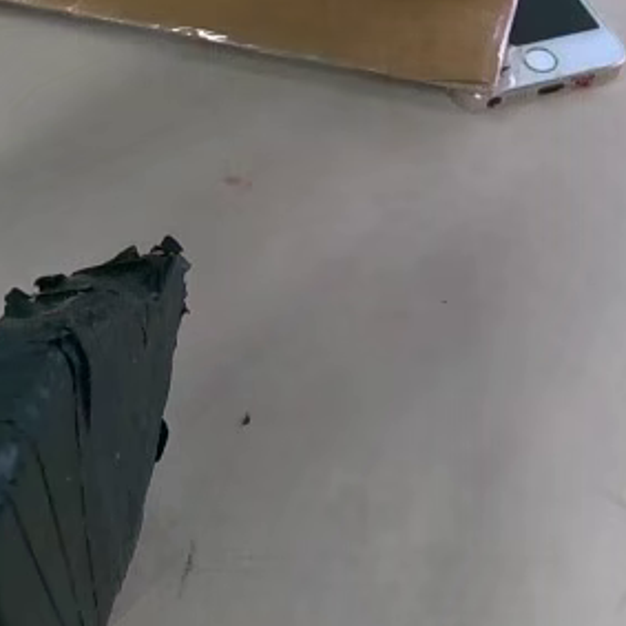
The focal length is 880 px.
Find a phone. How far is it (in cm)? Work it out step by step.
Location: (562, 49)
Edges: (511, 28), (612, 78)
Size in pixels = sqrt((612 - 511)**2 + (78 - 28)**2) = 113 px
True size ~ 3.3 cm
Depth = focal length * true size / size in pixels = 880 * 3.3 / 113 = 25.7 cm
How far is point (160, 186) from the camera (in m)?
0.226
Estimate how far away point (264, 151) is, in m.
0.234
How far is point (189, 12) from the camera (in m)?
0.254
